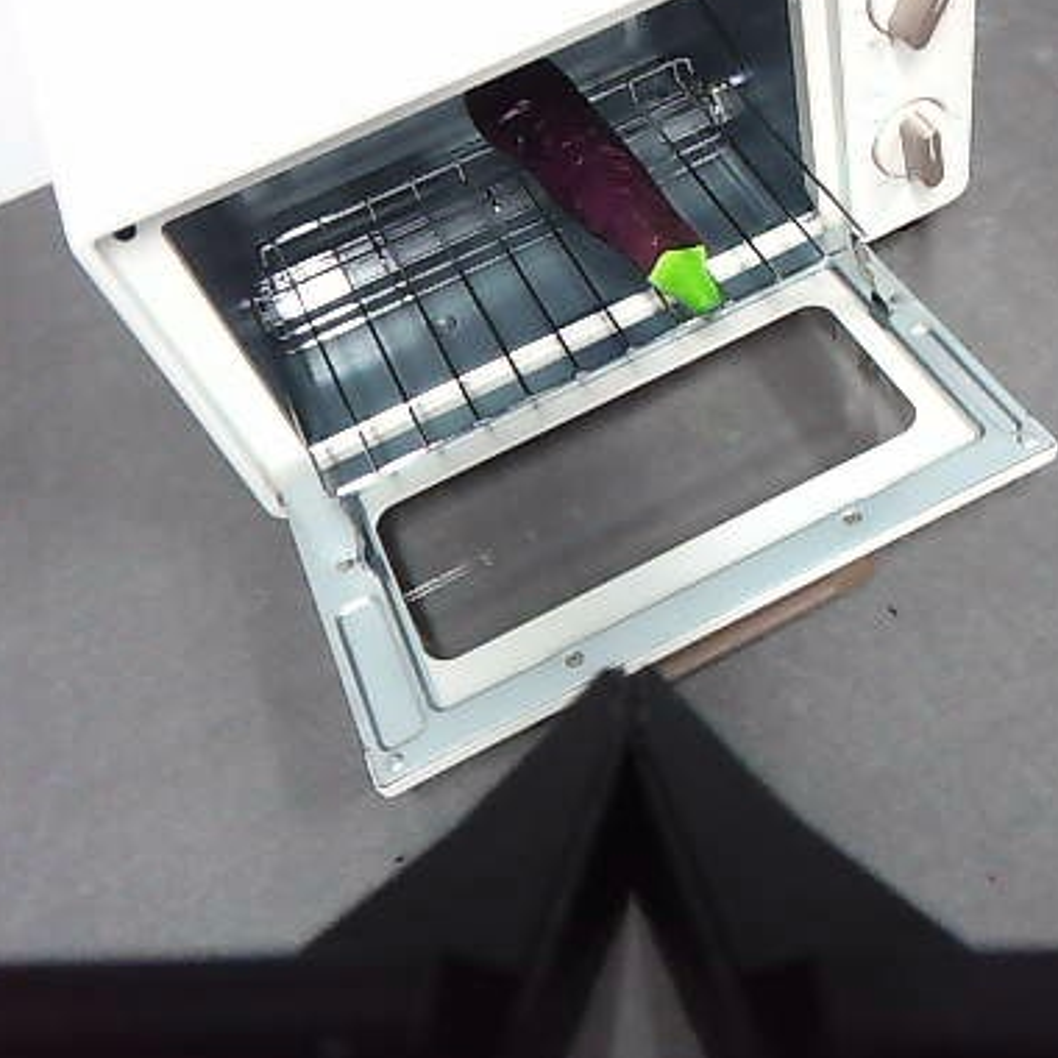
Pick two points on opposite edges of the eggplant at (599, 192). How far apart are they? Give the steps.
Real size ~ 3.7 cm
Edges: (574, 218), (635, 157)
Apparent size = sqrt((635 - 574)**2 + (218 - 157)**2) = 86 px
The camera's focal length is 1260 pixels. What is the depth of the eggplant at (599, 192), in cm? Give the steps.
Depth = focal length * real size / apparent size = 1260 * 3.7 / 86 = 54.2 cm
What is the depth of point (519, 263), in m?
0.623
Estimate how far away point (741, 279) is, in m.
0.585
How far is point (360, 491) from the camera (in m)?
0.557
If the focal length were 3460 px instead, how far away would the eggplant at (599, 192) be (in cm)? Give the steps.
Depth = focal length * real size / apparent size = 3460 * 3.7 / 86 = 148.9 cm
